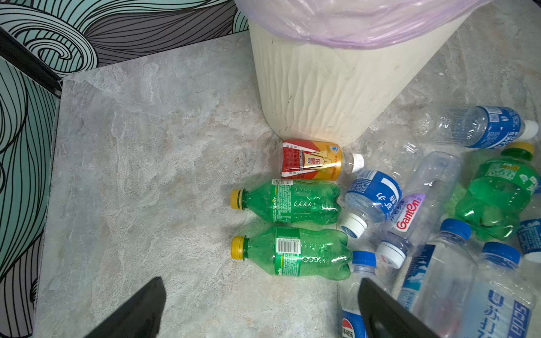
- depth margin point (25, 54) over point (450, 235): 4.4 in.
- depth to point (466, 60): 17.7 in.
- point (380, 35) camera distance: 6.4 in.
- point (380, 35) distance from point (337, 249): 8.7 in.
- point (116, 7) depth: 15.7 in.
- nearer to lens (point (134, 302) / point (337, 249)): Point (134, 302).
